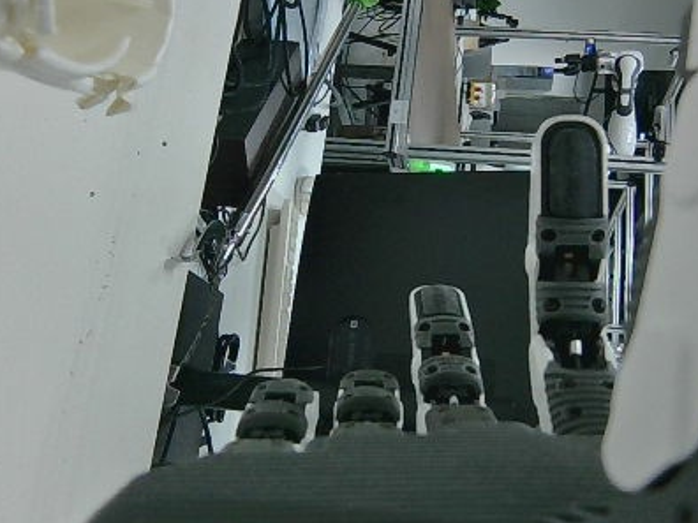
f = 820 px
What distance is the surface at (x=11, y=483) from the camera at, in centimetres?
42.1 centimetres

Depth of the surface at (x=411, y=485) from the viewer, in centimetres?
8.8 centimetres

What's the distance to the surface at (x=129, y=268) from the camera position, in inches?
20.8 inches

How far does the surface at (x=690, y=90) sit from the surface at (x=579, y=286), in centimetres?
11.4 centimetres

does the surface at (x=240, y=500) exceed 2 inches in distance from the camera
yes

